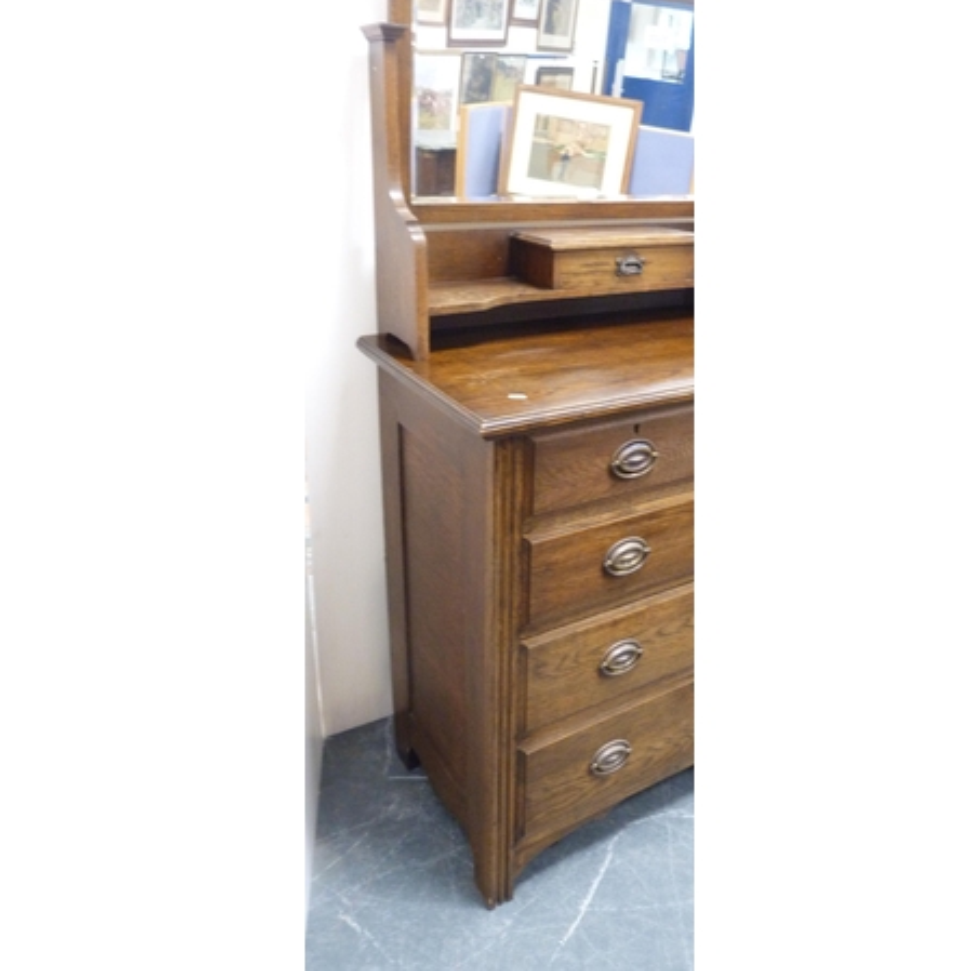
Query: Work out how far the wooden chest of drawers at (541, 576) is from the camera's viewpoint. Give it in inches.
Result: approximately 65.9 in
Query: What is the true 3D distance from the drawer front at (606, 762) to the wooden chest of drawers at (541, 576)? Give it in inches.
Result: approximately 15.7 in
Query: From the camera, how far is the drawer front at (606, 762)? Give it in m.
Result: approximately 1.862 m
